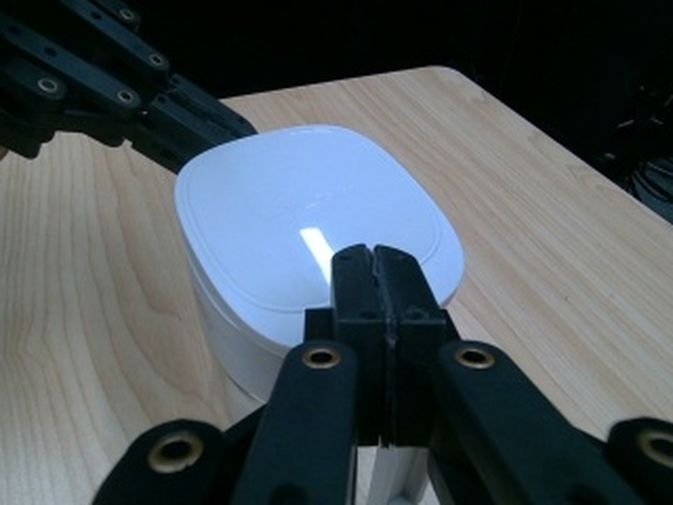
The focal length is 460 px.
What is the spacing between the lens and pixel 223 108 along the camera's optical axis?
0.171 meters

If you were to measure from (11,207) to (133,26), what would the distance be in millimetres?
195

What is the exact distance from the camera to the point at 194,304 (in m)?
0.254

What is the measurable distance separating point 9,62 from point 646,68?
144.2cm

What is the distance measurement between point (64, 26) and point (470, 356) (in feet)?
0.556

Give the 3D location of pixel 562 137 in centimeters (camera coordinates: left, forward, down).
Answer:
(-68.1, 137.9, -34.5)

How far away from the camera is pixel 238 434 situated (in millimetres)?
67

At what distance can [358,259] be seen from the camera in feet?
0.337

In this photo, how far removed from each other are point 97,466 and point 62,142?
261 mm

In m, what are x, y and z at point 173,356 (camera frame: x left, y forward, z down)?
(0.083, 0.230, 0.053)

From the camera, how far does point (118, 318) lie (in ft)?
0.800

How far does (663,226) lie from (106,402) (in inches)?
14.83

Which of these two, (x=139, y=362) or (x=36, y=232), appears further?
(x=36, y=232)

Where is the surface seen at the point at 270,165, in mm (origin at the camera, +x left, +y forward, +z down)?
(21, 142, -27)

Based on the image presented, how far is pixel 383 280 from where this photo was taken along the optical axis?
9.3cm

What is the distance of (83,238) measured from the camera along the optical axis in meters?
0.282

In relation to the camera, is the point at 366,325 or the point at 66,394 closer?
the point at 366,325

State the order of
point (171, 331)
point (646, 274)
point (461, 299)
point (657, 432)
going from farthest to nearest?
1. point (646, 274)
2. point (461, 299)
3. point (171, 331)
4. point (657, 432)

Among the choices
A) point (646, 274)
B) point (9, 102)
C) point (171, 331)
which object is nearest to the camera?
point (9, 102)

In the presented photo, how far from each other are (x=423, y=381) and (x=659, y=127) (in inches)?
70.93

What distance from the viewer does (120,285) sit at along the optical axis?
0.851ft

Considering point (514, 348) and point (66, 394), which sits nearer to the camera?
point (66, 394)

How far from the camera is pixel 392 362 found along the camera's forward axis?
0.080 metres
